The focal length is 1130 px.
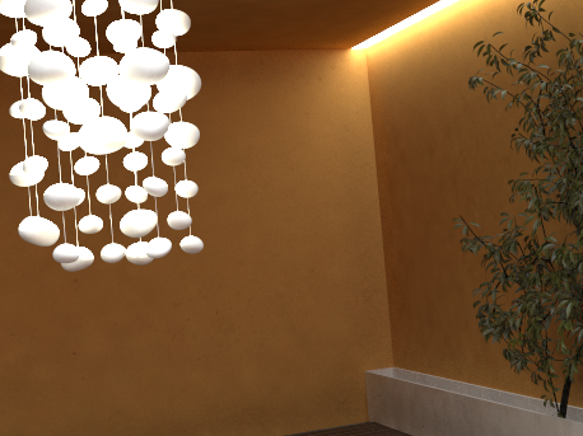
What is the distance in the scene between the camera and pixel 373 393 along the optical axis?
8.89 metres

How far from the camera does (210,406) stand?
8.69 meters

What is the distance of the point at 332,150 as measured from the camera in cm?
905

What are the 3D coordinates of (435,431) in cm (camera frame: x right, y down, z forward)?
(99, 147, 776)

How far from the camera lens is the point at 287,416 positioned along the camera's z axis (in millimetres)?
8852

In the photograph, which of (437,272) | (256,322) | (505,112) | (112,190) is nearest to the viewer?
(112,190)

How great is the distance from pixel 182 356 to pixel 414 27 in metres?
3.00

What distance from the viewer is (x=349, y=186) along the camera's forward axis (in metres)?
9.08

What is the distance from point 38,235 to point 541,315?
9.63 feet

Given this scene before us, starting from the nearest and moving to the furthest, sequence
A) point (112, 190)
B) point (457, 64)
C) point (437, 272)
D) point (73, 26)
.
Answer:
point (112, 190) < point (73, 26) < point (457, 64) < point (437, 272)

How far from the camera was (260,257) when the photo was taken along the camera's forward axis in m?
8.84

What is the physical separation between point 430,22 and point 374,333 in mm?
2624

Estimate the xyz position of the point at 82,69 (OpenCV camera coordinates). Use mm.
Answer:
(-660, -475, 3677)

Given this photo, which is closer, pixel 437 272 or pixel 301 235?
pixel 437 272

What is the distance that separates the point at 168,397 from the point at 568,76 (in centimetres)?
405

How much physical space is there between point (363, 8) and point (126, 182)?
7.57ft

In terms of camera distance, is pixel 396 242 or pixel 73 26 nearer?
pixel 73 26

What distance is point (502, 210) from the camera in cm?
707

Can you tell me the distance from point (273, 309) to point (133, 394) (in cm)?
121

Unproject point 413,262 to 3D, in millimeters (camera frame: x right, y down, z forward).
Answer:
(924, 340, 8561)

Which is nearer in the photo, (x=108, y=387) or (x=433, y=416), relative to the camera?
(x=433, y=416)

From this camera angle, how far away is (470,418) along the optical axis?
7198 millimetres

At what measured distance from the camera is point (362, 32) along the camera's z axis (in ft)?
27.6
